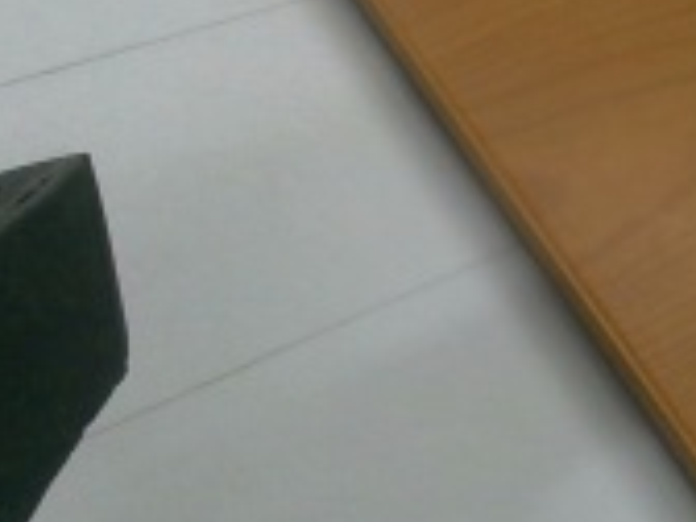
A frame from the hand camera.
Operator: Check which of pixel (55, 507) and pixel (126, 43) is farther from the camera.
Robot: pixel (126, 43)
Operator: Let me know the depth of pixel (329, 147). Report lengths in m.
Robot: 0.220 meters
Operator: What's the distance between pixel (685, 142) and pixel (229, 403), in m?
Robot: 0.132 meters
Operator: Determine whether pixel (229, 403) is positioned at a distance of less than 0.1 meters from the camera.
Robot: no
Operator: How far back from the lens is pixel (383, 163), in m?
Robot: 0.218 meters
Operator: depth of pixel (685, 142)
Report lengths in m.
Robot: 0.224 meters
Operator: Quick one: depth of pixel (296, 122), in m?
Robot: 0.223 meters
